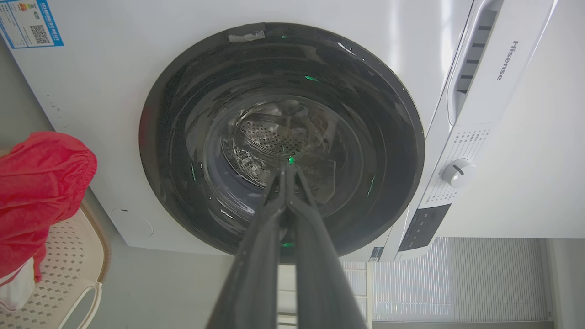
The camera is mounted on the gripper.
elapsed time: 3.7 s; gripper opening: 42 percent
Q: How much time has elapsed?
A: 3.7 s
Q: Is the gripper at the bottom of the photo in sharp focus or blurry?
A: Blurry, especially toward the bottom edge
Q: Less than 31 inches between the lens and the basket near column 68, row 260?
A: Yes.
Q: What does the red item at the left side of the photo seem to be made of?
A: Soft fabric
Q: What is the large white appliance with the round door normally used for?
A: It is normally used for washing clothes.
